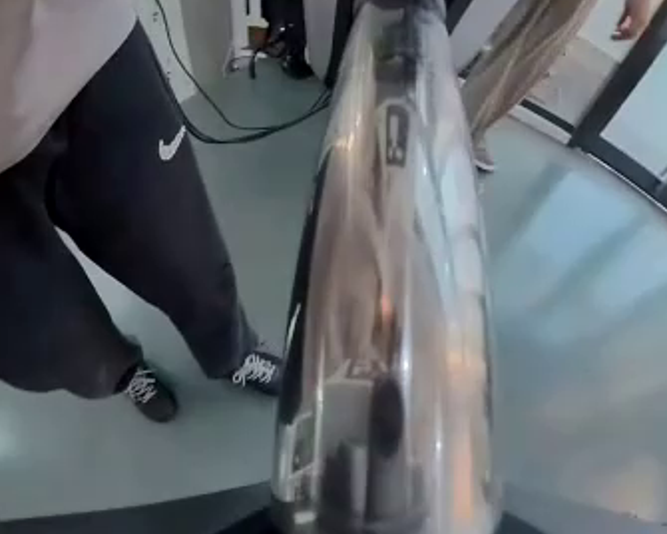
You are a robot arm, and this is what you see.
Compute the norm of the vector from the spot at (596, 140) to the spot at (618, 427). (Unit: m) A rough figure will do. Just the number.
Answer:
1.78
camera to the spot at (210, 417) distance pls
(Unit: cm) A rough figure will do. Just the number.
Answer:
73
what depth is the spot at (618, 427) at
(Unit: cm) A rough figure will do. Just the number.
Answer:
67
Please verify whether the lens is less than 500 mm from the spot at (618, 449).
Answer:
No.
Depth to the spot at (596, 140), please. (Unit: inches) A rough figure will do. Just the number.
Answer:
58
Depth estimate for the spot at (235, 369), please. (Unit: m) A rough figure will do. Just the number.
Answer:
0.70
